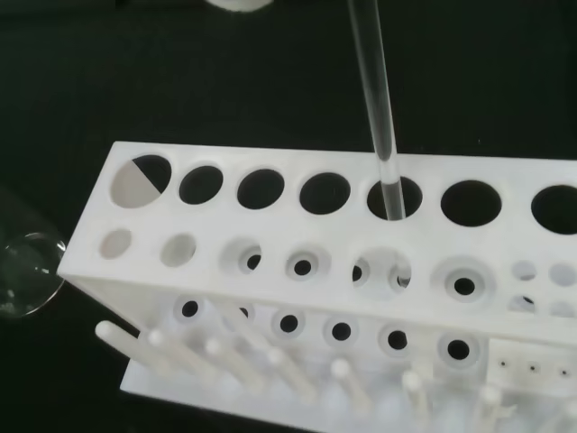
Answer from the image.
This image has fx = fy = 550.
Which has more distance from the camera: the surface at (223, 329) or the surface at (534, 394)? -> the surface at (223, 329)
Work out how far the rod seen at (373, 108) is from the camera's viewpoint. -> 7.3 in
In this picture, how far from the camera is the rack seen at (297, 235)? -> 8.6 in
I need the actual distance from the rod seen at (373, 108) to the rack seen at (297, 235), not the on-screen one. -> 2.4 in
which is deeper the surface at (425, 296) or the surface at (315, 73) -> the surface at (315, 73)
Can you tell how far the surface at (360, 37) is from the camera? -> 6.4 in
